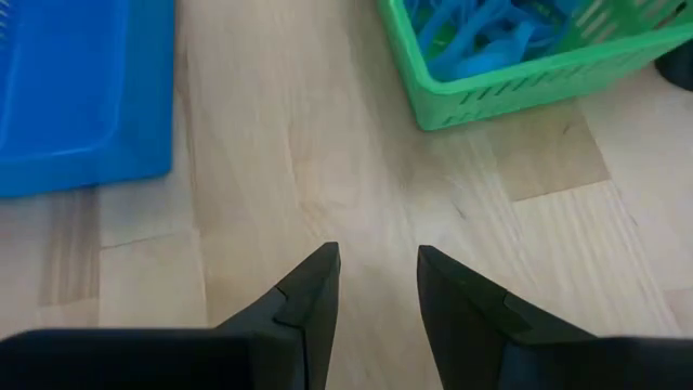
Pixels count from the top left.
If this photo were cropped to just its right half, would most of the blue basket located at 88,48 survive the crop? -> no
From the camera's own point of view, is the green basket located at 622,44 toward its left or right? -> right
